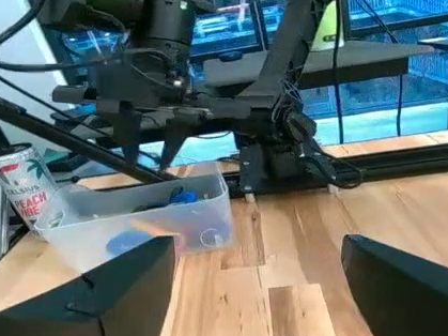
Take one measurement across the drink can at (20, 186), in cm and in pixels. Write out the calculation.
Actual size ≈ 6.7 cm
Edges: (6, 196), (48, 170)
Size in the image = √((48 - 6)² + (196 - 170)²) = 49 px
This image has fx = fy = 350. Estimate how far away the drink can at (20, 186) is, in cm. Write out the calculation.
Depth = focal length × actual size / size in the image = 350 × 6.7 / 49 = 47.9 cm
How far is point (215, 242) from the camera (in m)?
0.416
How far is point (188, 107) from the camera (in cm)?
37.7
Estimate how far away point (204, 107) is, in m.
0.390
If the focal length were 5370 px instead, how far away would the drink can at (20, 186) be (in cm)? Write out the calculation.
Depth = focal length × actual size / size in the image = 5370 × 6.7 / 49 = 734.3 cm
